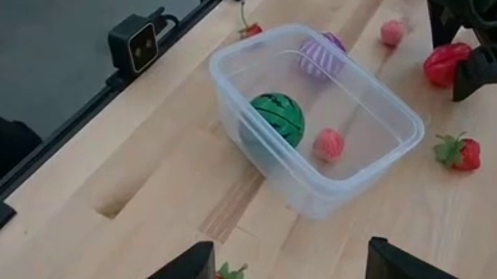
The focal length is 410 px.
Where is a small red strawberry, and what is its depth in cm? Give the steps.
Pixel: (455, 150)
Edges: (456, 136), (456, 168)
Size in the image = 168 − 136 = 32 px
Real size ≈ 3.2 cm
Depth = focal length × real size / size in the image = 410 × 3.2 / 32 = 41.0 cm
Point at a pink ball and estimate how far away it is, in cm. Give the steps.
Pixel: (328, 147)
Edges: (322, 160), (336, 131)
Size in the image = √((336 − 322)² + (160 − 131)²) = 32 px
Real size ≈ 3.0 cm
Depth = focal length × real size / size in the image = 410 × 3.0 / 32 = 38.4 cm
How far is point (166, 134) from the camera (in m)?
0.409
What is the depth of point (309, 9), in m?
0.551
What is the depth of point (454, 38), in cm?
52.1
